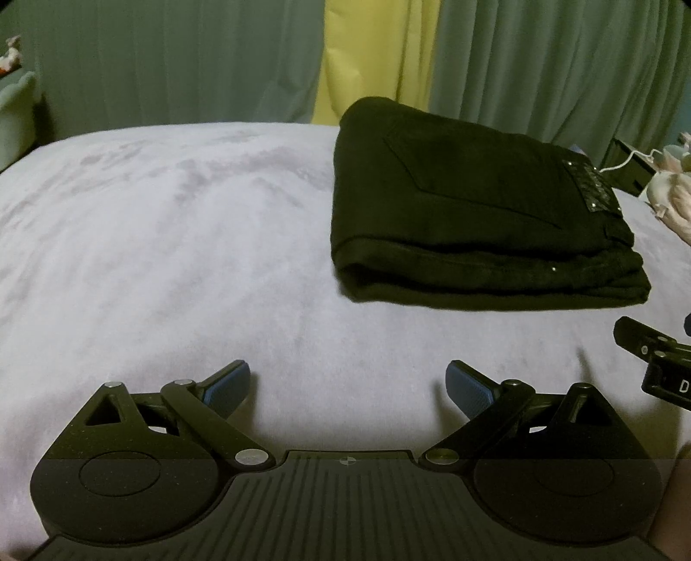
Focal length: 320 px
The point at (433, 78) is at a depth of 85 centimetres.
The point at (117, 168) sits deeper in the scene than the point at (77, 230), by 7 centimetres.
In terms of distance to the camera, between the point at (573, 317) and the point at (529, 90) the larger belongs to the point at (529, 90).
Between the point at (529, 90) and the point at (117, 168), the distance is 119 centimetres.
Looking at the point at (565, 118) and the point at (270, 268), what sits nearer the lens is the point at (270, 268).
